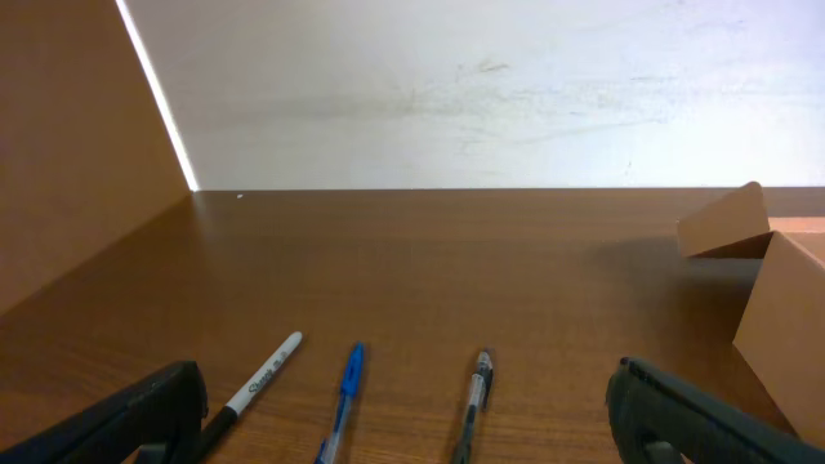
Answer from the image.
Operator: Are both of these false from the camera's view: 'the black pen at [482, 375] is right of the gripper' and 'the gripper is left of the black pen at [482, 375]'?
Robot: No
Operator: If the white marker at [230, 411] were pushed a little toward the right edge of the frame, would it get farther from the centre?
Robot: No
Operator: Suppose two grippers wait at opposite side edges of the image. Which one, left or right, has the longer reach to the white marker at [230, 411]?
Robot: Right
